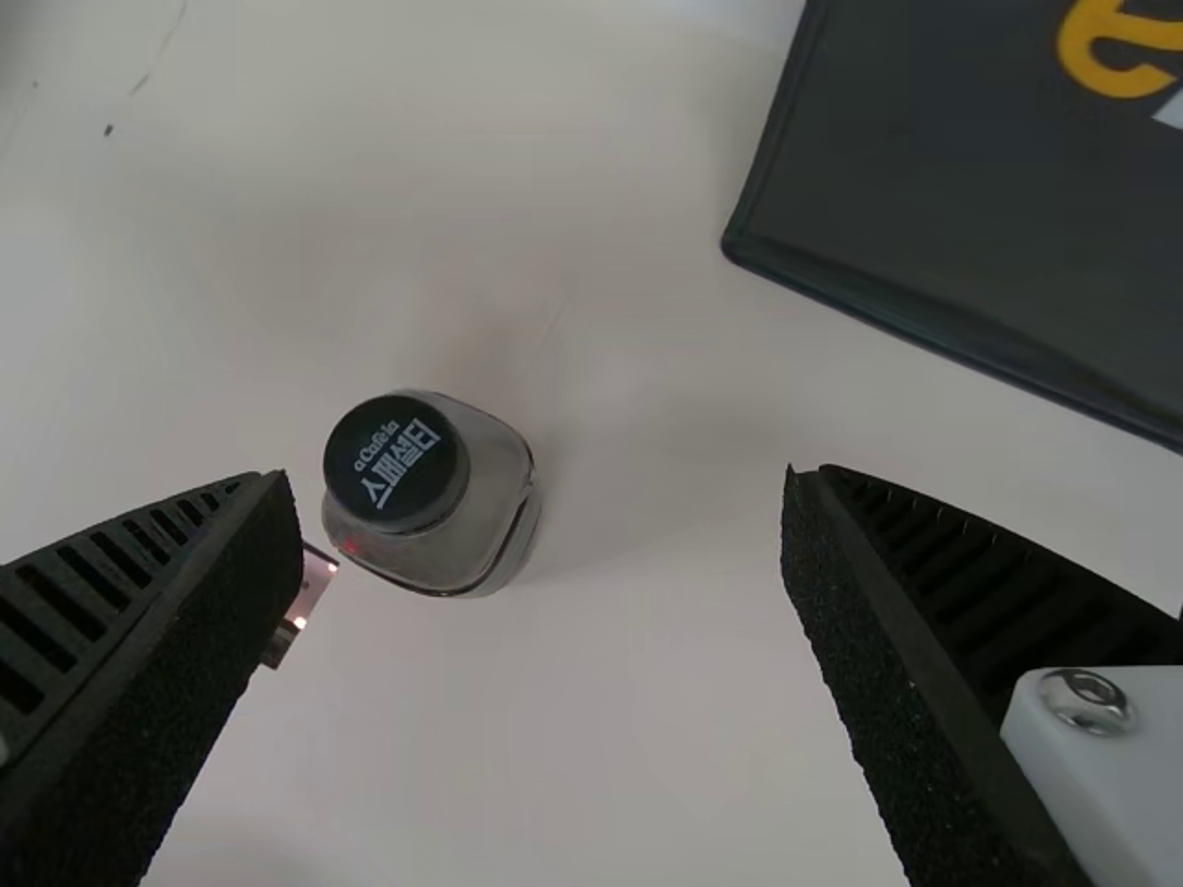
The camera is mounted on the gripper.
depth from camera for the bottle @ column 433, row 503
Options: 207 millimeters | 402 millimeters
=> 207 millimeters
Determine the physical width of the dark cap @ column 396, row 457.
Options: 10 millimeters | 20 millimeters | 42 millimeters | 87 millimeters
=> 42 millimeters
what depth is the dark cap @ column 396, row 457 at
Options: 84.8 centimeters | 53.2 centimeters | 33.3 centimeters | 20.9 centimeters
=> 20.9 centimeters
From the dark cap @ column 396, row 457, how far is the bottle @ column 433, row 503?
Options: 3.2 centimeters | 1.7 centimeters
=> 1.7 centimeters
